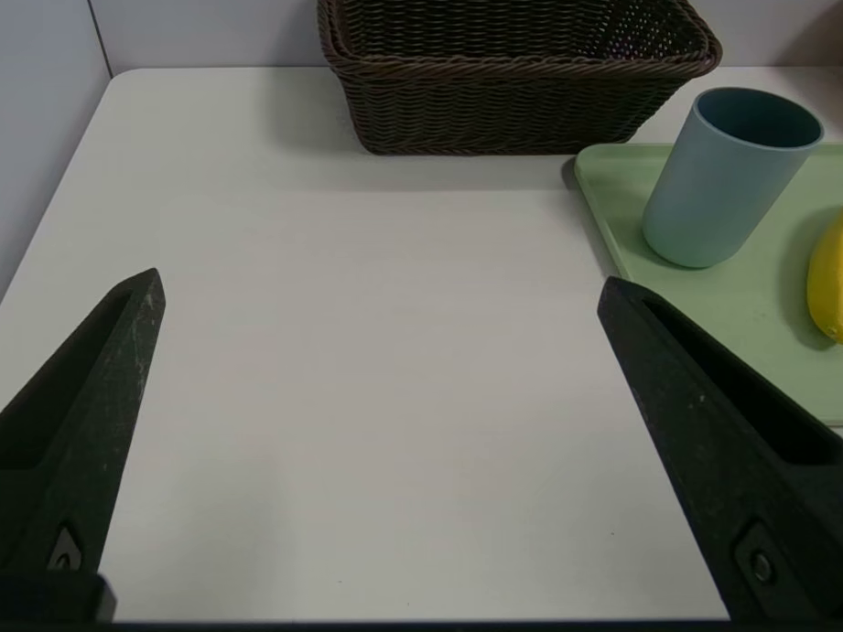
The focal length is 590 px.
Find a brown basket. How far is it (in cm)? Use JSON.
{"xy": [511, 66], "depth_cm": 41.2}
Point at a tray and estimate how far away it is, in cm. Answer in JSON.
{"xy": [756, 339], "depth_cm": 37.2}
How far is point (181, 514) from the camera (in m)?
0.305
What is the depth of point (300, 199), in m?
0.474
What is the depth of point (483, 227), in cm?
45.0
